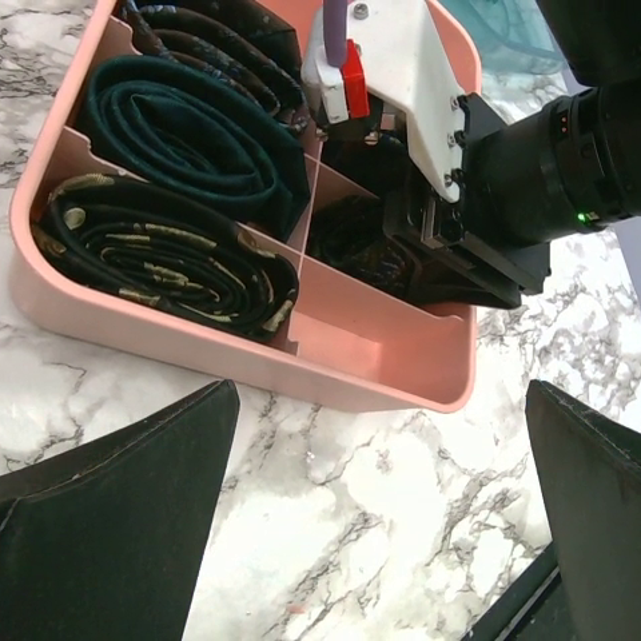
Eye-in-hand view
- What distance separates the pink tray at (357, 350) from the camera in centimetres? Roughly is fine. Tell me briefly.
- Close to 36 cm.
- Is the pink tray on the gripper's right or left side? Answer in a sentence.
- The answer is left.
